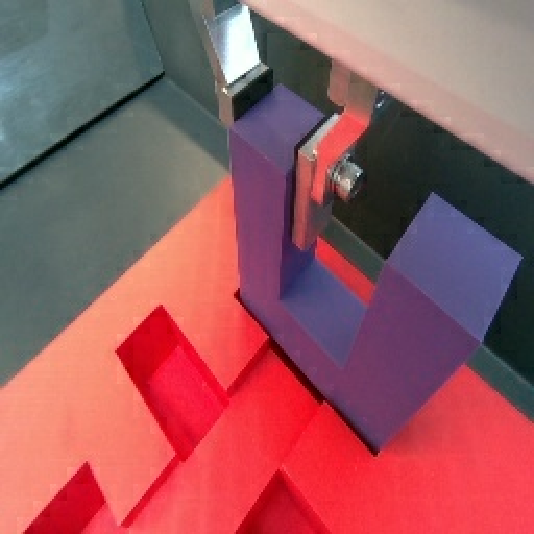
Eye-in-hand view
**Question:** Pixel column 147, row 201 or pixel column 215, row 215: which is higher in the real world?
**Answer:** pixel column 215, row 215

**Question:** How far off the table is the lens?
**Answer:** 224 mm

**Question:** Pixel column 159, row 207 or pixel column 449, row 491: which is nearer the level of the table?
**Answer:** pixel column 159, row 207

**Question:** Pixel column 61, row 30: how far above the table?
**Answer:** 57 mm

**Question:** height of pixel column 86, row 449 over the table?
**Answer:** 53 mm

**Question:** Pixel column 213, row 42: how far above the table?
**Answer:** 163 mm

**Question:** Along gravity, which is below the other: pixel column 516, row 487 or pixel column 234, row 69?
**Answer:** pixel column 516, row 487

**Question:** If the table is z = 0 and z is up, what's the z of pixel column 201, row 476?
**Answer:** 46 mm

